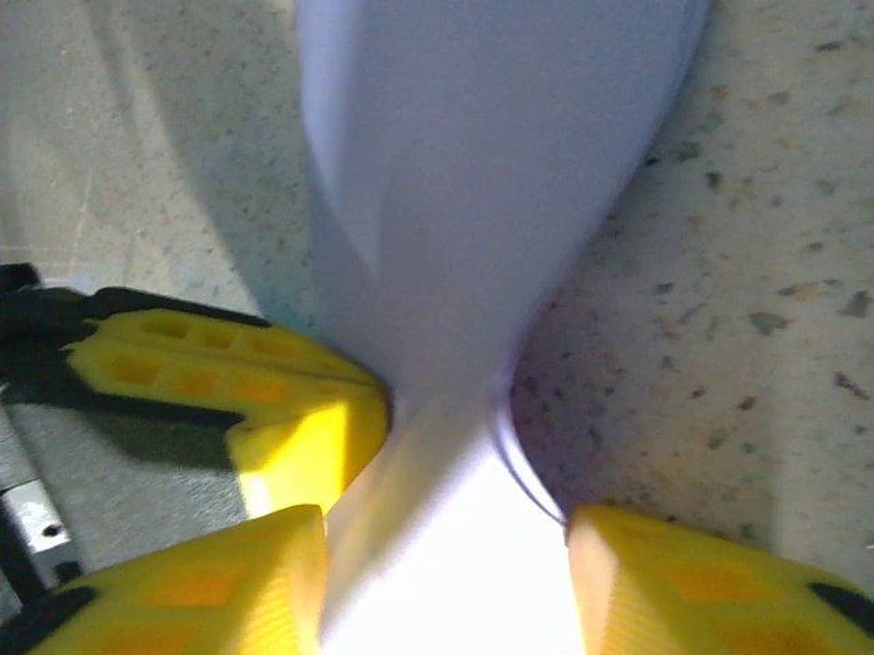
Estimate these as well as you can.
The fingertips would draw even with the curled sheet located at (464, 178) after a forward move of 4 cm.
Aiming the end effector at the curled sheet located at (464, 178) requires, in the camera image, a move up.
